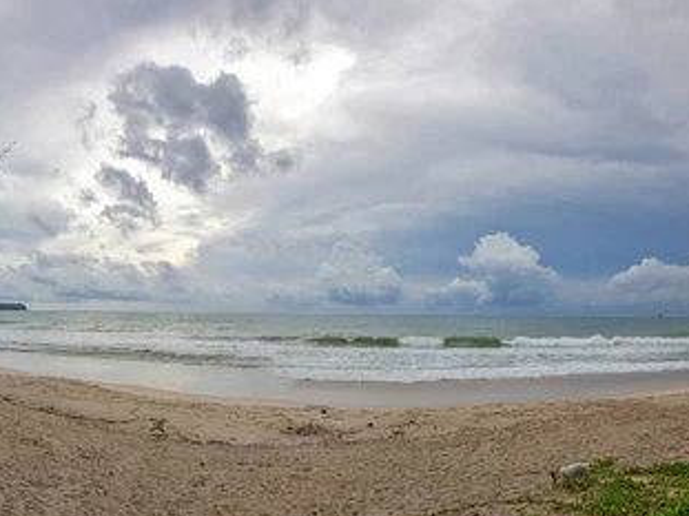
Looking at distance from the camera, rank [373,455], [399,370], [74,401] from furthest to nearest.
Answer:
[399,370] → [74,401] → [373,455]

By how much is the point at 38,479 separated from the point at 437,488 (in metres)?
6.18

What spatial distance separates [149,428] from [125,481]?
5.32 metres

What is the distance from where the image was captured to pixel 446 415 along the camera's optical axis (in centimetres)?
1906

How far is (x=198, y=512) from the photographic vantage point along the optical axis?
1000cm

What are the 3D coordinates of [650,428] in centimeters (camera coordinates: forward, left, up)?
(1429, -651, -363)

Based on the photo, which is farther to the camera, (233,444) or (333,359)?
(333,359)

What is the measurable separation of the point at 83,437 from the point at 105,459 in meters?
1.83

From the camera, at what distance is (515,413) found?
19042 millimetres

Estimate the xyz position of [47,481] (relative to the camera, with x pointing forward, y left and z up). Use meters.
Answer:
(10.75, 4.54, -3.44)

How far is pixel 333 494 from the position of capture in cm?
1083

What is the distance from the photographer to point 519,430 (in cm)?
1578

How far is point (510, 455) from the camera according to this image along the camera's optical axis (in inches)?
511

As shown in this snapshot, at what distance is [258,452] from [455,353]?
30.6 metres

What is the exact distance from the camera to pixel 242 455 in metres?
14.2

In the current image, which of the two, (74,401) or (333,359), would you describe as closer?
(74,401)

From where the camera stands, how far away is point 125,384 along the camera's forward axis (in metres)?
27.1

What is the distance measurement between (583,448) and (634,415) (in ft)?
15.4

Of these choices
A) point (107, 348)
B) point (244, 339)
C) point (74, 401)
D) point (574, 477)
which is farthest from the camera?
point (244, 339)

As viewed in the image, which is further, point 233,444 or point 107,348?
point 107,348

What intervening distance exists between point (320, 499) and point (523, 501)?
10.3 feet

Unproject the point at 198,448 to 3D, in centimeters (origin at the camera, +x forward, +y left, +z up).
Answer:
(1476, 309, -406)

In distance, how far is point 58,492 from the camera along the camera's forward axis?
406 inches
